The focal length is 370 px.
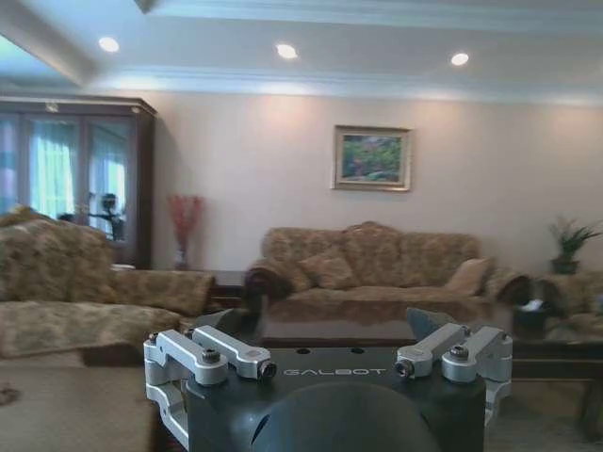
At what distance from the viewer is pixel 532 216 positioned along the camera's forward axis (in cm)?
396.0

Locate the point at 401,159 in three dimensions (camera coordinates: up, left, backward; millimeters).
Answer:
(763, -1029, -3905)

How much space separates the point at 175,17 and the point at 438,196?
2937mm

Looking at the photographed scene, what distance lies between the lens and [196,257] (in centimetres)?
384.2

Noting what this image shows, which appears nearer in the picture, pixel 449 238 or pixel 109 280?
pixel 109 280

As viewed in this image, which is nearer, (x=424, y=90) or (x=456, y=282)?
(x=456, y=282)

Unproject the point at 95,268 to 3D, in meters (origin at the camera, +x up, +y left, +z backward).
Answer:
(-0.211, 1.200, -2.132)

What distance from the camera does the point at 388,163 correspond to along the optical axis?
12.804 ft

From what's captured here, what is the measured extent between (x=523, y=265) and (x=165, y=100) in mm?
4125

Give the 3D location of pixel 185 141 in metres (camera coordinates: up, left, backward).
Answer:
(0.935, 1.223, -3.829)

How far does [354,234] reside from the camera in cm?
366.3

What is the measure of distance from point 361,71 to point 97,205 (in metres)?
2.874

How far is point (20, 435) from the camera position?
1478 mm

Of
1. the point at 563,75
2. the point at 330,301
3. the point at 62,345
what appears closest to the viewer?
the point at 62,345

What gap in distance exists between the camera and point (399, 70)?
3698 millimetres

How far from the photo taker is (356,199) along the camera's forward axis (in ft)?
12.820

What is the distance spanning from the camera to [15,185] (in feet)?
11.178

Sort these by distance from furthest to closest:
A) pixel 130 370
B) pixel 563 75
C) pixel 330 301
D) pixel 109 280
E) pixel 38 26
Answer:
pixel 563 75 > pixel 38 26 > pixel 330 301 > pixel 109 280 > pixel 130 370

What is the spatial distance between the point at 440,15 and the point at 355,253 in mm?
2100

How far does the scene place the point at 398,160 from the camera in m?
3.905

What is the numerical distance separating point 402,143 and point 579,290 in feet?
6.767

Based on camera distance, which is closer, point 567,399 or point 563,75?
point 567,399

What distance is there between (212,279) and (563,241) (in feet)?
11.424
